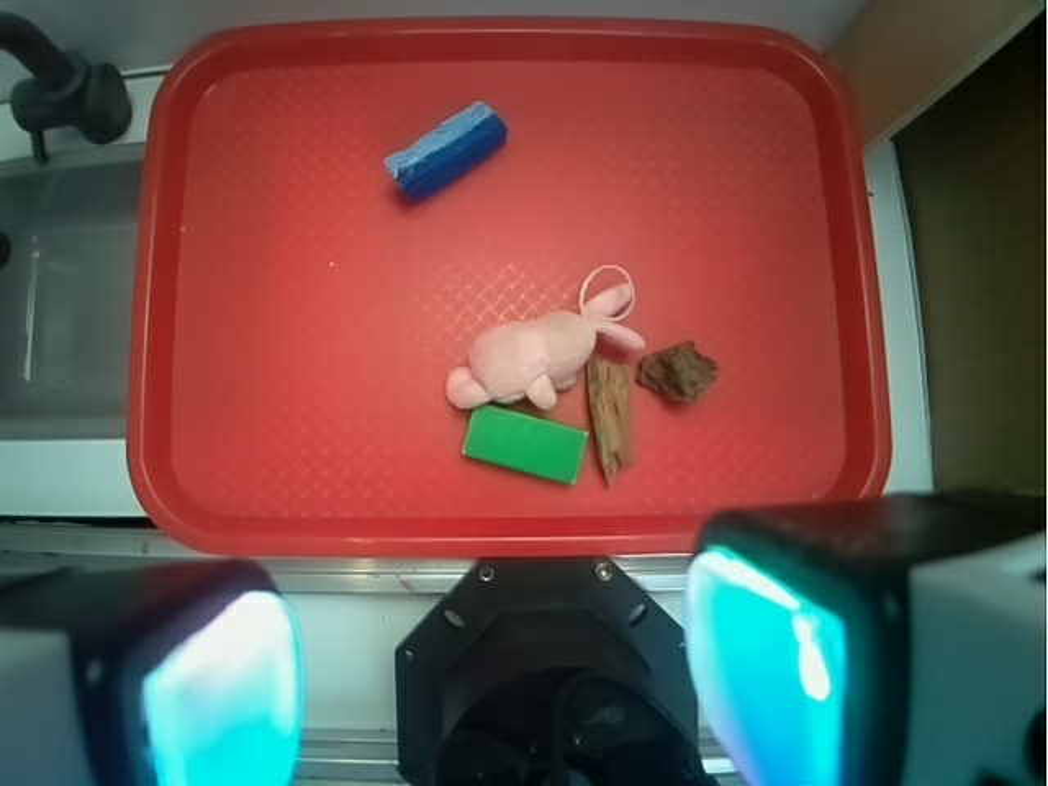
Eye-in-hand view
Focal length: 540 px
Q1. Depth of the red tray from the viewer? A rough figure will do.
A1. 30 cm

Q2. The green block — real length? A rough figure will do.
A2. 6 cm

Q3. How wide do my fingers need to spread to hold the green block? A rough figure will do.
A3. 3 cm

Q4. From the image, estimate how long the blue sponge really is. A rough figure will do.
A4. 7 cm

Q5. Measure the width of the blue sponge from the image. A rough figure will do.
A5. 3 cm

